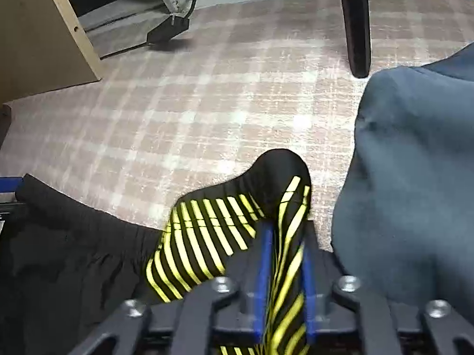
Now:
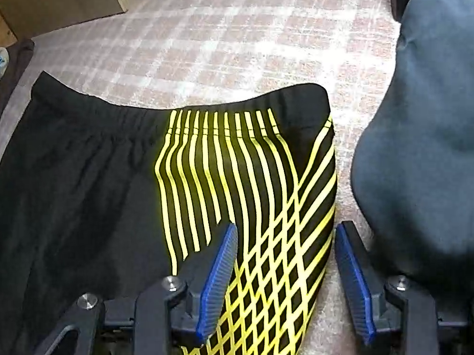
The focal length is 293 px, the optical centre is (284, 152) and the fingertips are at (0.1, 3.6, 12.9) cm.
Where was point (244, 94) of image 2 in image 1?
[226, 164]
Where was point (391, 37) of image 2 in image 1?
[352, 95]
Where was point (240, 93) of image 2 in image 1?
[223, 163]
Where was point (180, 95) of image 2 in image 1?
[168, 168]
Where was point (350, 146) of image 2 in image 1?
[326, 203]
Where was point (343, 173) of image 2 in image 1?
[323, 227]
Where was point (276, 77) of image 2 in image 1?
[253, 145]
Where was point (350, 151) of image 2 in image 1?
[326, 207]
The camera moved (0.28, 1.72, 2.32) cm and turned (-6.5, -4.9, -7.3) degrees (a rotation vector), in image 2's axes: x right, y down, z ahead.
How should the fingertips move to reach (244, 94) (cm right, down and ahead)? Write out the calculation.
Match in image 1: (226, 164)
Lens distortion: small
Corrected for the turn = (226, 164) rotated by (6.5, 4.9, 7.3) degrees = (253, 125)
Parallax in y = 125 − 94 = 31 px
Pixels from centre = 125 − 152 = -27 px
Depth = (focal length × move down − pixels from centre × move ahead) ÷ parallax = (293 × 1.72 − (-27) × 2.32) ÷ 31 = (503.96 − (-62.64)) ÷ 31 = 566.6 ÷ 31 = 18.3 cm
Right of the camera = (x − centre x) × depth ÷ focal length = (244 − 284) × 18.3 ÷ 293 = -2.5 cm
Down from the camera = (y − centre y) × depth ÷ focal length = (94 − 152) × 18.3 ÷ 293 = -3.6 cm
From the fingertips = (right, down, depth) − fingertips = (-2.5, -3.6, 18.3) − (0.1, 3.6, 12.9) = (-2.6, -7.2, 5.4) cm
Would closing now pinch that exact spot? no
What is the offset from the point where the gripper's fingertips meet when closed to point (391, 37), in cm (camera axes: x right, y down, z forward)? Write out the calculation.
Match in image 1: (352, 95)
Lens distortion: too large to triangulate
Depth ≈ 16.2 cm
Right of the camera ≈ 6.7 cm
Down from the camera ≈ -7.1 cm
From the fingertips = (right, down, depth) − fingertips = (6.7, -7.1, 16.2) − (0.1, 3.6, 12.9) = (6.6, -10.7, 3.3) cm
Would closing now pinch that exact spot? no
